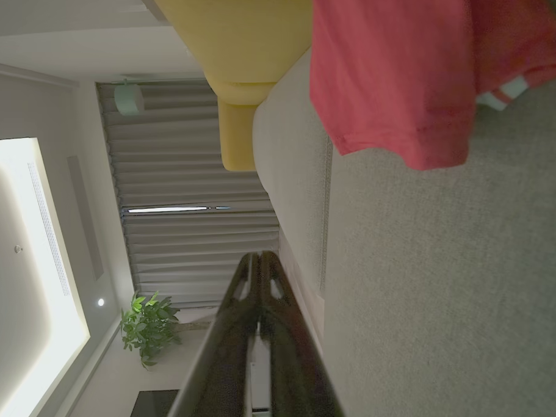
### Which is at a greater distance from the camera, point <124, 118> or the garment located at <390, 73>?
Point <124, 118>

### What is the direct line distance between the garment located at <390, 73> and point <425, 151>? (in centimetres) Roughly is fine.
4 centimeters

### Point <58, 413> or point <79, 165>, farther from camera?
Point <79, 165>

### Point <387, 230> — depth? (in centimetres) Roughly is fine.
23 centimeters

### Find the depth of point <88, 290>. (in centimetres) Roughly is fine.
331 centimeters

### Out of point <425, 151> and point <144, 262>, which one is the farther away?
Point <144, 262>

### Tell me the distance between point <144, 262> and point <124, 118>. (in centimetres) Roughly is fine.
182 centimeters

